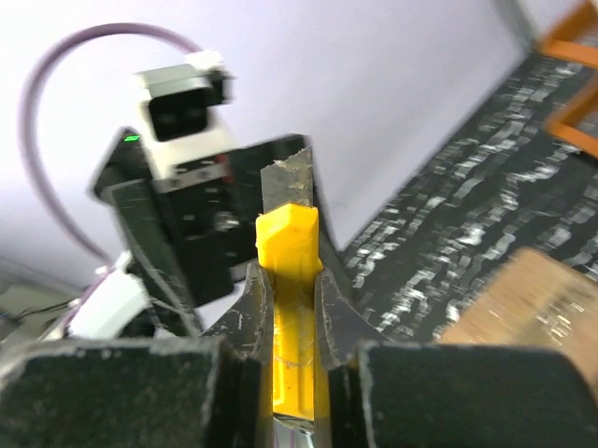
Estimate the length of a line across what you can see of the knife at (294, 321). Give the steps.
Physical size ≈ 10.5 cm
Endpoints: (282, 161), (303, 425)
Size in the image = √((303 − 282)² + (425 − 161)²) = 265 px
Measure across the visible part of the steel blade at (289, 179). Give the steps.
Physical size ≈ 2.0 cm
Endpoints: (262, 183), (313, 177)
Size in the image = √((313 − 262)² + (183 − 177)²) = 51 px
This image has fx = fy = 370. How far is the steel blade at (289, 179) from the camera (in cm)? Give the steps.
Depth = focal length × physical size / size in the image = 370 × 2.0 / 51 = 14.5 cm
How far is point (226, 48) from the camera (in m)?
0.641
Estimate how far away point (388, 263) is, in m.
0.739
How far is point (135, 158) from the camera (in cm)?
29.2
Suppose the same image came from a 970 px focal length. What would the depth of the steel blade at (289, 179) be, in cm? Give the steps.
Depth = focal length × physical size / size in the image = 970 × 2.0 / 51 = 38.0 cm
